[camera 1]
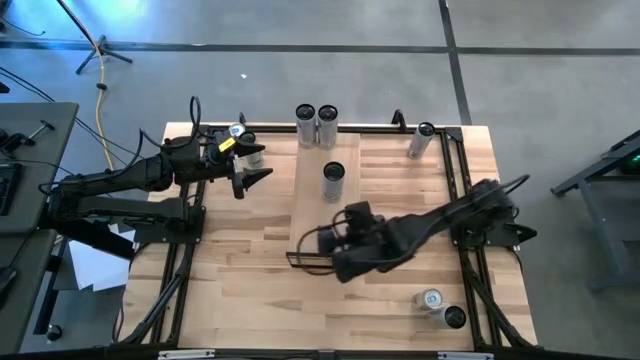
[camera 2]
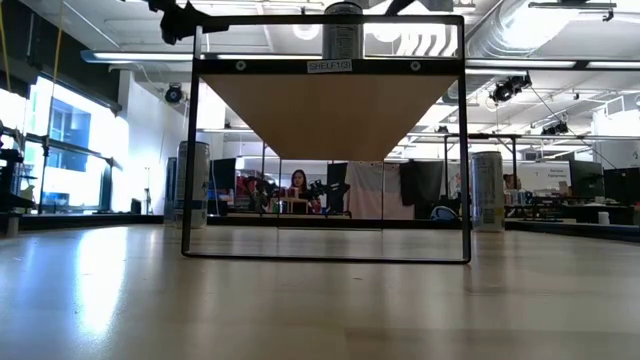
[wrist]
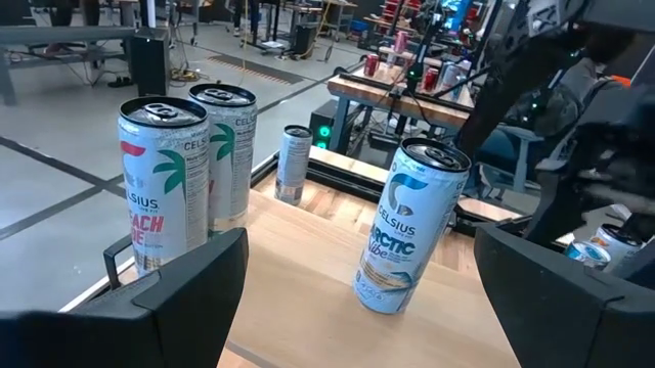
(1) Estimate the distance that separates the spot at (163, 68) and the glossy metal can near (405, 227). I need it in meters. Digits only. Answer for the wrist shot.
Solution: 3.54
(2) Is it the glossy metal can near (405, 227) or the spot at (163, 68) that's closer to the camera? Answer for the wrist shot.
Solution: glossy metal can near (405, 227)
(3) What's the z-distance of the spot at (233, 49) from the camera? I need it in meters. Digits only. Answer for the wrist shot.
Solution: 5.21
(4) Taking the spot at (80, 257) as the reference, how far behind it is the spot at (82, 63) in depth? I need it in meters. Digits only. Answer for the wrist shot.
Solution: 1.88
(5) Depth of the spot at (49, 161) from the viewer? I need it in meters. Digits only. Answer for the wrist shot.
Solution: 2.05
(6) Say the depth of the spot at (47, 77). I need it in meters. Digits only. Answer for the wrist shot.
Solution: 3.13
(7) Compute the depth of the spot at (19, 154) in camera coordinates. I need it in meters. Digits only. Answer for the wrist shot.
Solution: 2.05
